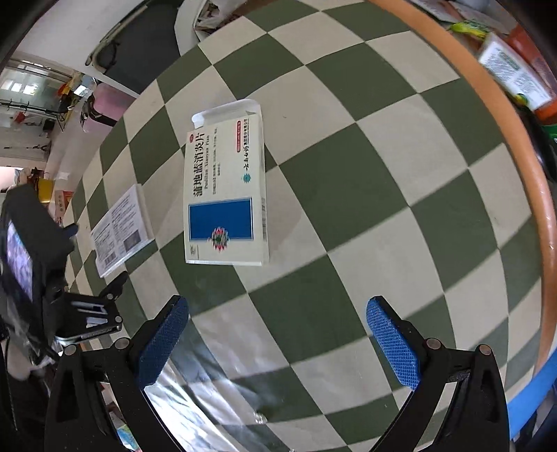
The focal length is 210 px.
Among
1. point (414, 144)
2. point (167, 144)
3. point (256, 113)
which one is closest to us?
point (414, 144)

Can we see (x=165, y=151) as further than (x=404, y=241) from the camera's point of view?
Yes

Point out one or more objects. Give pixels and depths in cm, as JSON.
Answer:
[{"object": "white medicine box", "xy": [225, 188], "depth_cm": 16.6}, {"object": "small shiny scrap", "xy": [259, 417], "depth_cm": 18.5}, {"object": "leaflet", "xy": [118, 229], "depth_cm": 21.9}]

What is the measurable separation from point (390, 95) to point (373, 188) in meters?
0.091

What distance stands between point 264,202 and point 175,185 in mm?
100

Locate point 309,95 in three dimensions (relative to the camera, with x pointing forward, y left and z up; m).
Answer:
(0.157, -0.029, 0.123)

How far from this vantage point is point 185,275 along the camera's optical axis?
197 mm

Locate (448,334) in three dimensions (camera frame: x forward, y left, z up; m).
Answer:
(0.132, -0.156, -0.089)

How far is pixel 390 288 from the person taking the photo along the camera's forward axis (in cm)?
14.8

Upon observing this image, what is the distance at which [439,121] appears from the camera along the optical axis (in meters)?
0.127

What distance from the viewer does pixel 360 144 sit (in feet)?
0.490

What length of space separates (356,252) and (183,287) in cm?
16.5

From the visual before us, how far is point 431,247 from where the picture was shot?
137 millimetres

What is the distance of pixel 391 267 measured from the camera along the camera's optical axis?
147mm

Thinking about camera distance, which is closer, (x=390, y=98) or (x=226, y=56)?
(x=390, y=98)

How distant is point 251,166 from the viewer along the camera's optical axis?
0.160 meters

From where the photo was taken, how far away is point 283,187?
0.550 ft

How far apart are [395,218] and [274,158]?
10.7cm
